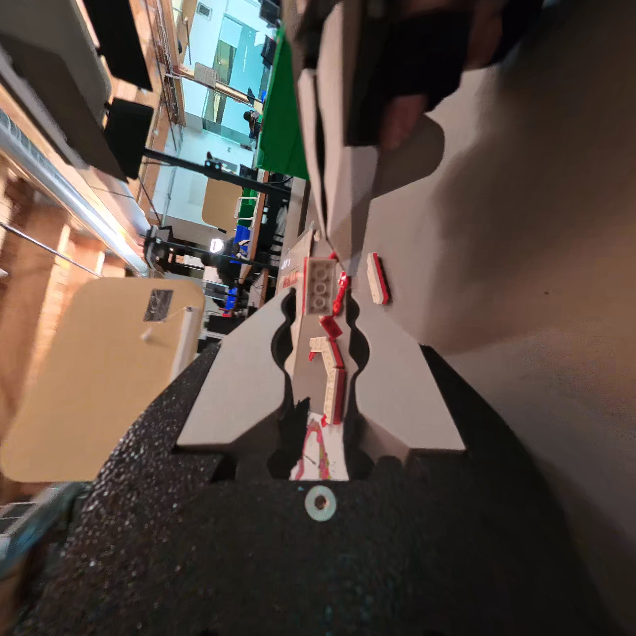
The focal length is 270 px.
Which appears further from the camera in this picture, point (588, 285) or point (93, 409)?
point (93, 409)

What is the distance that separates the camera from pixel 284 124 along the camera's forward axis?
40.7 centimetres

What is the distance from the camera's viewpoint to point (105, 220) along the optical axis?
12.613ft

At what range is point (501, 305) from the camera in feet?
0.40

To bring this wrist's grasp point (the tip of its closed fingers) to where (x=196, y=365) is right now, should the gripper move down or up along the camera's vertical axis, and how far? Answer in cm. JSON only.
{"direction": "down", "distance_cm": 3.0}

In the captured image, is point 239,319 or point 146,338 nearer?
point 146,338

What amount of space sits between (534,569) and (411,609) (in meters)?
0.02

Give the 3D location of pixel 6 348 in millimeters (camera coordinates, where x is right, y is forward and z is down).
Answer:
(-3864, 3309, 380)

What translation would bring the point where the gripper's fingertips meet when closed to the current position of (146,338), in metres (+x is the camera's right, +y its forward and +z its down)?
(-0.301, 0.315, 0.051)

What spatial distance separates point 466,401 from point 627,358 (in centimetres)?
5.4

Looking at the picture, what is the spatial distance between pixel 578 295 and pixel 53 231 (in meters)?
5.13

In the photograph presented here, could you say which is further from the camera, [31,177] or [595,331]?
[31,177]

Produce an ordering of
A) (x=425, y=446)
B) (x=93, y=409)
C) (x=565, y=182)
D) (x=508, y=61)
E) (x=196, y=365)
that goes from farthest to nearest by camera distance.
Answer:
(x=93, y=409)
(x=508, y=61)
(x=565, y=182)
(x=196, y=365)
(x=425, y=446)

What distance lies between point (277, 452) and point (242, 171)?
13.411 feet

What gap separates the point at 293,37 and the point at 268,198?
6.029ft

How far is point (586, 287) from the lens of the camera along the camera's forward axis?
93 millimetres

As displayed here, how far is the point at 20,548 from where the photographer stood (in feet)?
9.90

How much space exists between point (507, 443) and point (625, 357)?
0.179 feet

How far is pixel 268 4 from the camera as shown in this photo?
4.02 meters

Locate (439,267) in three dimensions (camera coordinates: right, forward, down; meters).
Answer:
(0.073, 0.160, -0.030)

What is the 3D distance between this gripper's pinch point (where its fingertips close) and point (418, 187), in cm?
11.4

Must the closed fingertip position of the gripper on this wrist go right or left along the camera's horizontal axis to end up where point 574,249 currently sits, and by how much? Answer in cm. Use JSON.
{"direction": "right", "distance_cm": 9.4}

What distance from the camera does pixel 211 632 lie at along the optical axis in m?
0.04

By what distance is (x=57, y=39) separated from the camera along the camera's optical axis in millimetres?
388

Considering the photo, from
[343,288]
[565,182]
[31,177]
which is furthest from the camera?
[31,177]

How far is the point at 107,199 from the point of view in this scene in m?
4.20

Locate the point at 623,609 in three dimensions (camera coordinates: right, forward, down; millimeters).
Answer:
(84, 73, 80)
